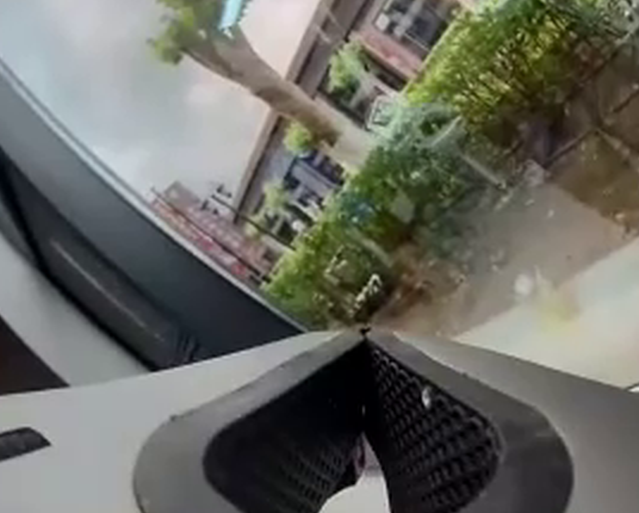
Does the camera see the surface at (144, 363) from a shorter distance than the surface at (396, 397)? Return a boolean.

False

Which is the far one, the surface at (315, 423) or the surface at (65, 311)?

I'd go with the surface at (65, 311).

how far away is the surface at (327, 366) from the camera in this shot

Estimated at 99 millimetres.

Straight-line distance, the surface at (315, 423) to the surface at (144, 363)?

Approximately 1463 millimetres.

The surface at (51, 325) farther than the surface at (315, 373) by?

Roughly 1167 millimetres farther from the camera.

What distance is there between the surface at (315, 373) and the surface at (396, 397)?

Roughly 23 millimetres in a straight line.

